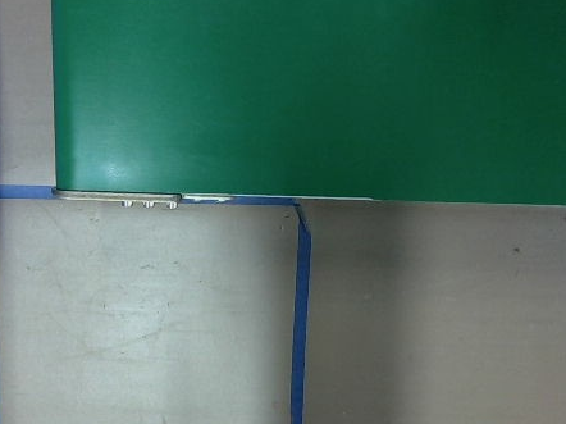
What depth does the camera see the spot at (447, 387) at, in centimeters? Answer in JSON.

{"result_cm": 47.2}

Identify whichever of the spot at (319, 196) and the spot at (233, 343) lies farther from the camera. Answer in JSON.

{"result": "spot at (233, 343)"}

How far apart, point to point, are the spot at (315, 256) and the spot at (233, 343), in centimeters? Answer in JSON.

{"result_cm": 9.3}

For this image, determine the depth of the spot at (19, 195). In centimeters, please. Answer in JSON.

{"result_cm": 43.3}

